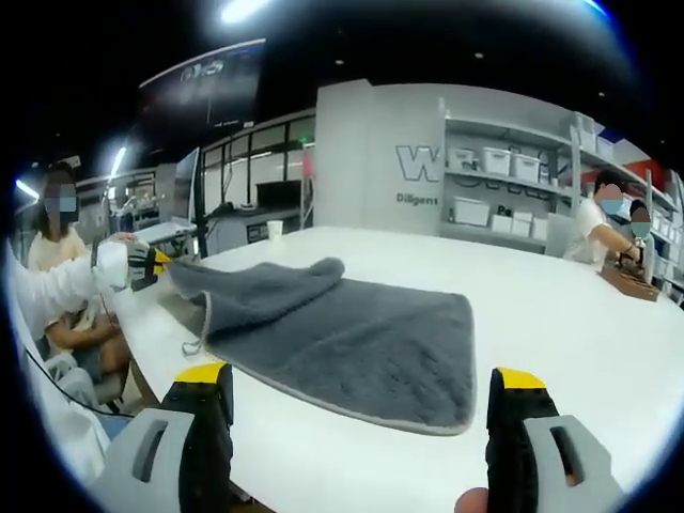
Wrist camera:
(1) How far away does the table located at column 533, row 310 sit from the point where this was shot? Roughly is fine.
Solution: 0.4 meters
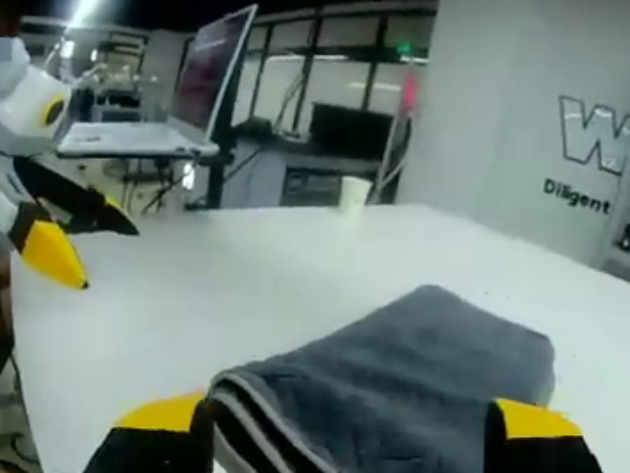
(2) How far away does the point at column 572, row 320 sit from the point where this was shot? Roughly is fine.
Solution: 0.5 meters
